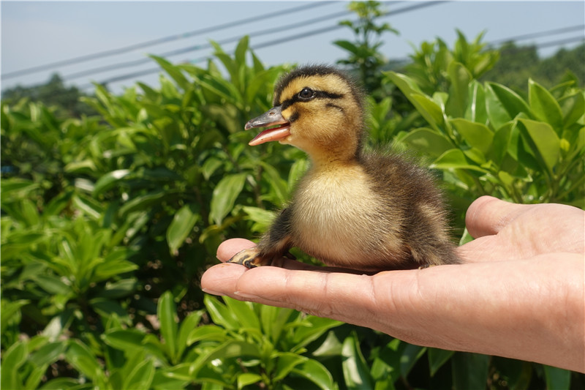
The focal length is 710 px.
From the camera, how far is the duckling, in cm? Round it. 31 cm, roughly.
